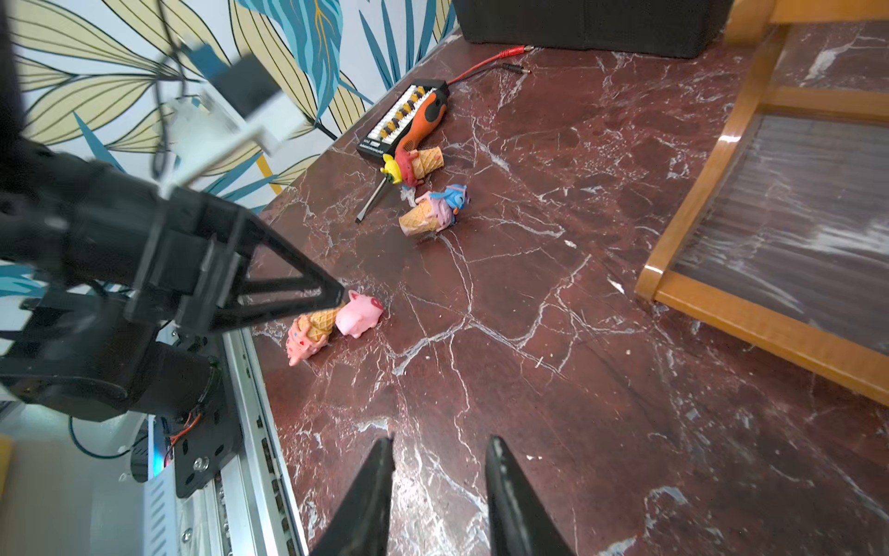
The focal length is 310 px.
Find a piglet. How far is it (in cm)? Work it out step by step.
Position in the image: (359, 315)
Edge pixels: (348, 334), (369, 296)
Apparent size = √((369 − 348)² + (334 − 296)²) = 43 px
Real size ≈ 3.9 cm
Distance = focal length × real size / apparent size = 310 × 3.9 / 43 = 28.1 cm
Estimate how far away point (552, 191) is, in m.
0.301
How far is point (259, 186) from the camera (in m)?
0.575
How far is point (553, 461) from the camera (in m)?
0.201
